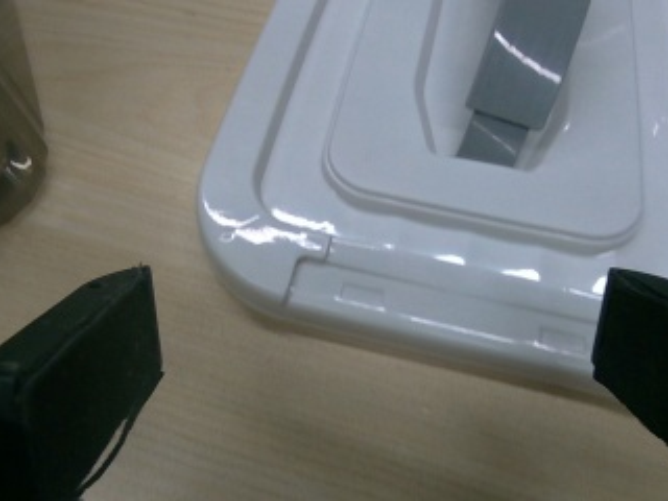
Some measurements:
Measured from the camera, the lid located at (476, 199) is 0.133 meters away.
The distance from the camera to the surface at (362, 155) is 0.142 meters.
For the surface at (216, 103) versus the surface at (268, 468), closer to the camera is the surface at (268, 468).
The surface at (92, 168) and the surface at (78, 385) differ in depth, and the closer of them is the surface at (78, 385).
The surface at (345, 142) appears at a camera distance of 0.145 meters.
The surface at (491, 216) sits 0.131 meters from the camera.
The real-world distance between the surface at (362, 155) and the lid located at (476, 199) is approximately 0.037 meters.
